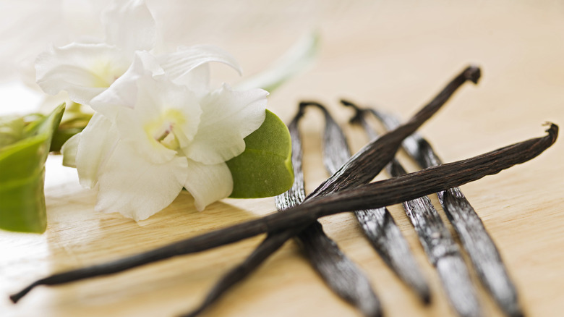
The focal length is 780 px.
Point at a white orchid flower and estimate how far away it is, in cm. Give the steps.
Position in the image: (163, 138)
Opposite edges: (77, 170), (265, 99)
Size in pixels = √((265 - 77)² + (170 - 99)²) = 201 px
True size ≈ 5.6 cm
Depth = focal length · true size / size in pixels = 780 · 5.6 / 201 = 21.7 cm
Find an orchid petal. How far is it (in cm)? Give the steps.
Position in the image: (79, 69)
Opposite edges: (36, 75), (129, 63)
Size in pixels = √((129 - 36)² + (75 - 63)²) = 94 px
True size ≈ 2.6 cm
Depth = focal length · true size / size in pixels = 780 · 2.6 / 94 = 21.6 cm
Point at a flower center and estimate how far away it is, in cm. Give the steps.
Position in the image: (166, 129)
Opposite edges: (158, 143), (177, 110)
Size in pixels = √((177 - 158)² + (143 - 110)²) = 38 px
True size ≈ 1.1 cm
Depth = focal length · true size / size in pixels = 780 · 1.1 / 38 = 22.6 cm
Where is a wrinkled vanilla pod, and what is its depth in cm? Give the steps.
Position in the image: (327, 206)
Opposite edges: (10, 297), (552, 141)
Size in pixels = √((552 - 10)² + (297 - 141)²) = 564 px
True size ≈ 15.6 cm
Depth = focal length · true size / size in pixels = 780 · 15.6 / 564 = 21.6 cm
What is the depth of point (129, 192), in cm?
21.8
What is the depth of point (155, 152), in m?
0.22
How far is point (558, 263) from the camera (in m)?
0.20
